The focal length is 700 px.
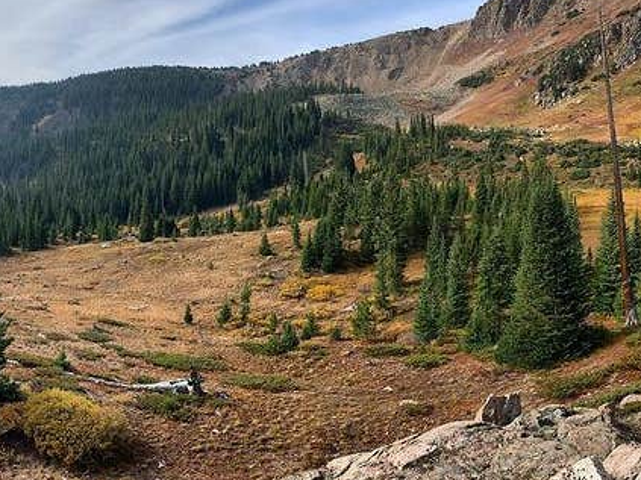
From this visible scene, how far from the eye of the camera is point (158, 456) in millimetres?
25043

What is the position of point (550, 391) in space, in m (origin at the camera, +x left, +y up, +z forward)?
(-9.40, -6.20, 27.75)

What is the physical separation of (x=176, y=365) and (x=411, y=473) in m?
26.8

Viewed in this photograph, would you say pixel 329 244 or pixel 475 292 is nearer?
pixel 475 292

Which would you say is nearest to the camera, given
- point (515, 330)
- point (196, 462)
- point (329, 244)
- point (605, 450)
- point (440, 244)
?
point (605, 450)

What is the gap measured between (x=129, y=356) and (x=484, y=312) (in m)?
20.8

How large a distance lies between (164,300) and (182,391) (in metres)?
42.5

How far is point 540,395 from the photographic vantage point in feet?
91.8

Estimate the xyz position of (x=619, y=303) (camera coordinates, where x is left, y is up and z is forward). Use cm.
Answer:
(-1764, -378, 3977)

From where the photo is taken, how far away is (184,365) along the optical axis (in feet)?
132

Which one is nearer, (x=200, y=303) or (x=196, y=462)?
(x=196, y=462)

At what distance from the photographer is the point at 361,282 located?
243 ft

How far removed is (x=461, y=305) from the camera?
1971 inches

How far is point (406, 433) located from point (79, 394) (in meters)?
13.0

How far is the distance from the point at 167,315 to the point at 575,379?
4402 cm

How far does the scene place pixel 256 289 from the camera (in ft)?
245

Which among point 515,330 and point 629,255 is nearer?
point 515,330

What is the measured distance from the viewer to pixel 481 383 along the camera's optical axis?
33597 mm

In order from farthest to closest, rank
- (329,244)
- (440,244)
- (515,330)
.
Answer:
(329,244) > (440,244) > (515,330)

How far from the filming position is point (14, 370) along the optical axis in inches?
1252

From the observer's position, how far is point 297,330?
185 feet

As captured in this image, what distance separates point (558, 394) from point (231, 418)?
13512mm

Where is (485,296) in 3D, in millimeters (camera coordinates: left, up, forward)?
(-10699, -3646, 44368)
